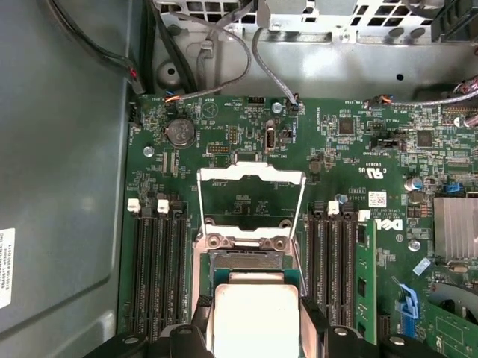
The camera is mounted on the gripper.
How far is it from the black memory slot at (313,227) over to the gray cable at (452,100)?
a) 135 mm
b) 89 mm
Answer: a)
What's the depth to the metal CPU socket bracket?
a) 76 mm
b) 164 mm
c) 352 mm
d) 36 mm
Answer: b)
